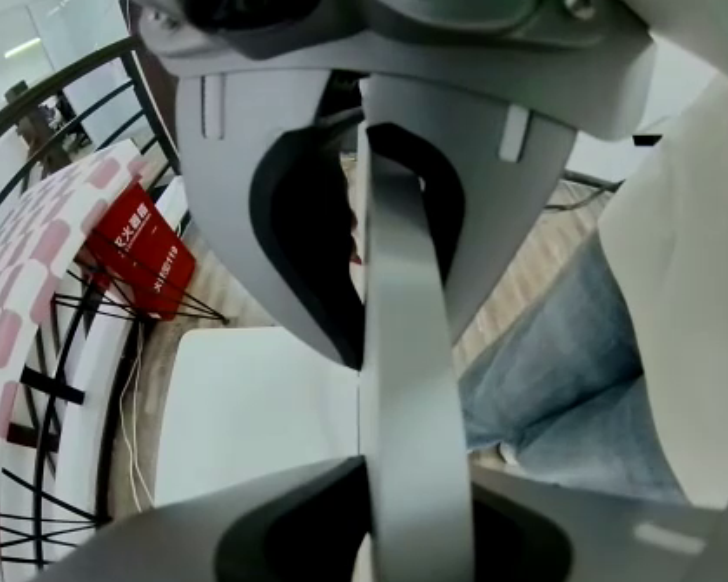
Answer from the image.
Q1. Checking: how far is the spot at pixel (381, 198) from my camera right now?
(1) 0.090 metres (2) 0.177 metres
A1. 1

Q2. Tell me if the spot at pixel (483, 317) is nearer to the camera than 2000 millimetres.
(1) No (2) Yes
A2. 2

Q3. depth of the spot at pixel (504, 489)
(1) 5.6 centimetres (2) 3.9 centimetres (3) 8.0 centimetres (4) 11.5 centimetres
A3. 1

